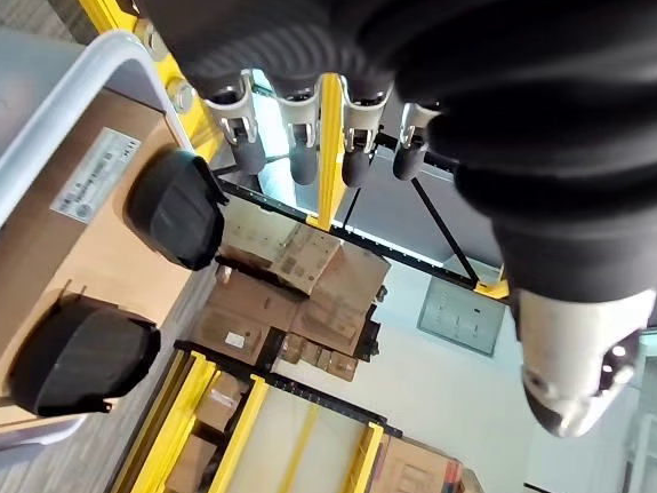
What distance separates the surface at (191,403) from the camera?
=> 192.4 cm
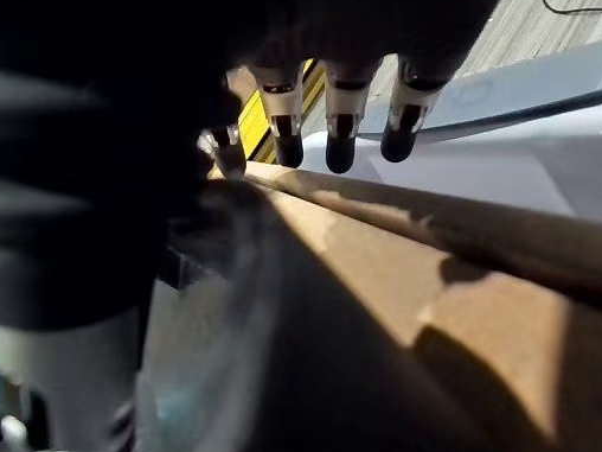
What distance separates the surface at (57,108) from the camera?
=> 5.6 cm
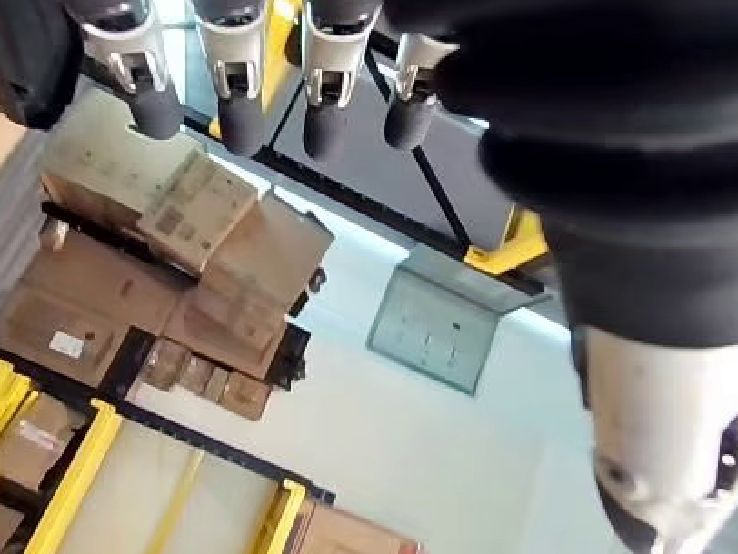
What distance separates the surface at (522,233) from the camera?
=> 126.1 cm
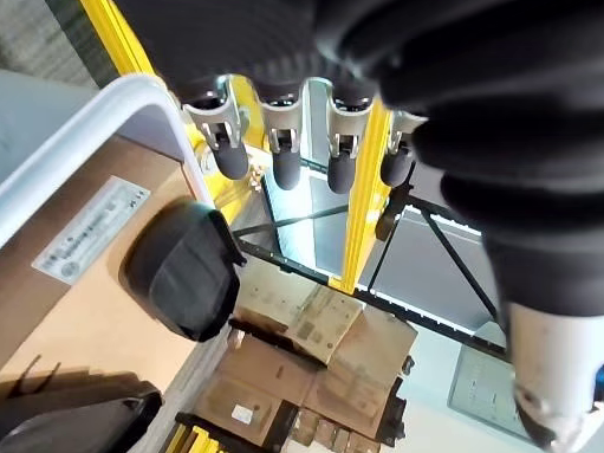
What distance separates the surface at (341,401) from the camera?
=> 198.1 cm
